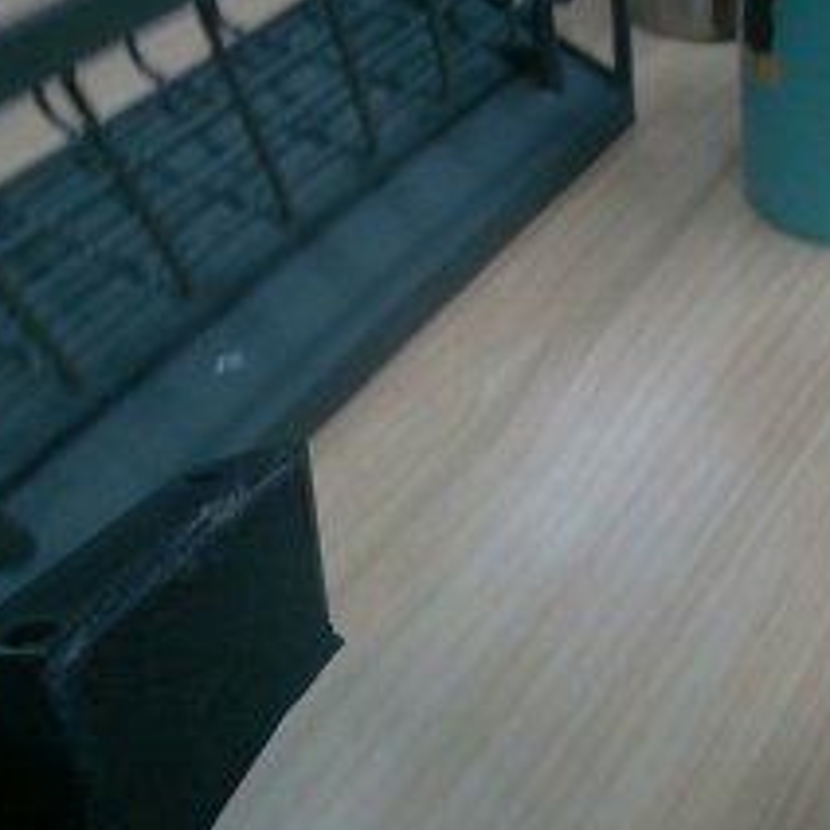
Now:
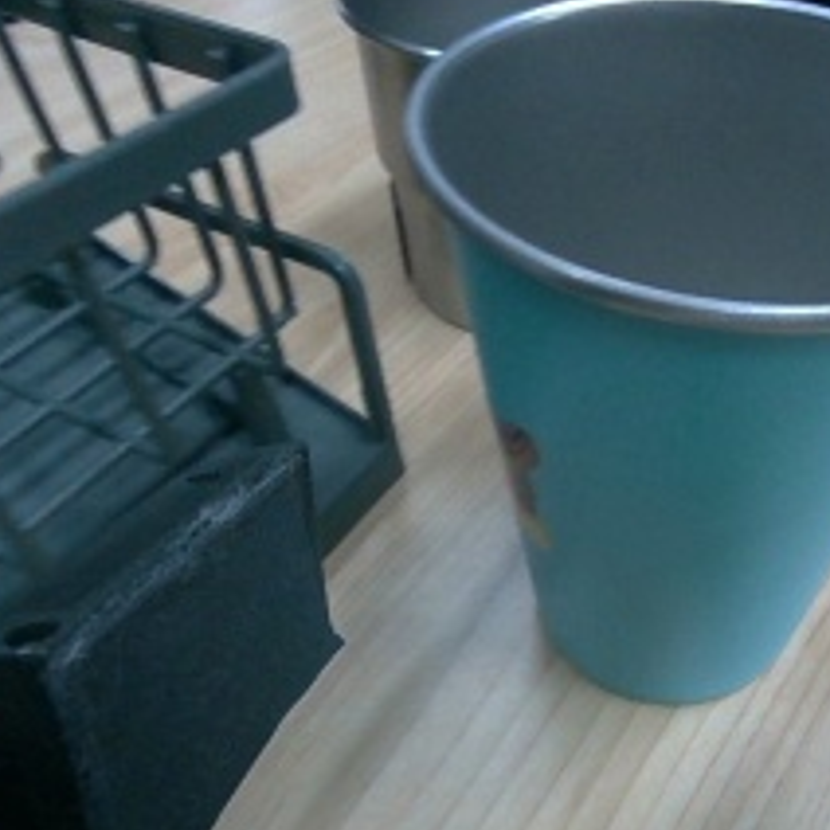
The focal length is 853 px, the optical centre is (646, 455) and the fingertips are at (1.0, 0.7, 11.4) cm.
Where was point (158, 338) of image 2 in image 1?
[462, 1]
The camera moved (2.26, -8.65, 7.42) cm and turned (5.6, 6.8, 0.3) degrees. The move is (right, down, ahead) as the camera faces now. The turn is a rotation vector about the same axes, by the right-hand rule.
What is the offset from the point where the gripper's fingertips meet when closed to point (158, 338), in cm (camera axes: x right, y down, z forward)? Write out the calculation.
Match in image 1: (462, 1)
Lens distortion: small
Without the rotation = (462, 1) rotated by (-5.6, -6.8, -0.3) degrees = (362, 92)
Disparity in y = 92 - 338 = -246 px
Pixels from centre = 92 - 455 = -363 px
Depth = (focal length × move down - pixels from centre × move ahead) / disparity = (853 × (-8.65) - (-363) × 7.42) / (-246) = (-7378.45 - (-2693.46)) / (-246) = -4684.99 / (-246) = 19.0 cm
Right of the camera = (x - centre x) × depth / focal length = (158 - 646) × 19.0 / 853 = -10.9 cm
Down from the camera = (y - centre y) × depth / focal length = (338 - 455) × 19.0 / 853 = -2.6 cm
Offset = (right, down, depth) - fingertips = (-10.9, -2.6, 19.0) - (1.0, 0.7, 11.4) = (-11.9, -3.3, 7.6) cm
Between the fingers? no
